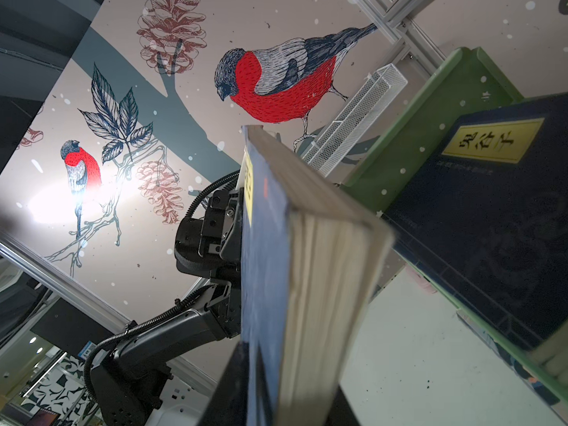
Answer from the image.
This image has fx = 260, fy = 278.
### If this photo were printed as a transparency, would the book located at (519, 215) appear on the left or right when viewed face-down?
left

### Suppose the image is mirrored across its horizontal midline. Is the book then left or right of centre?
right

